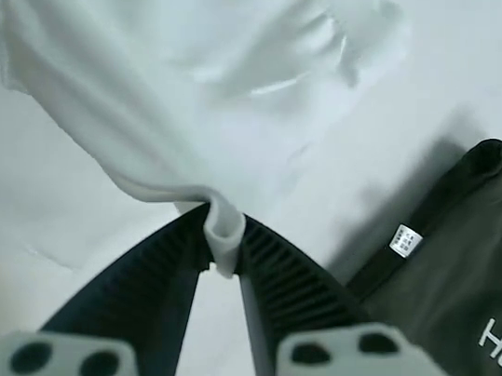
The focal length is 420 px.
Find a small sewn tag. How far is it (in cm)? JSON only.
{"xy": [406, 238], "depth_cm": 22.5}
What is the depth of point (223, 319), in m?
0.23
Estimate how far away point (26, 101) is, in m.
0.20
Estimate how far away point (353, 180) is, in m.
0.25
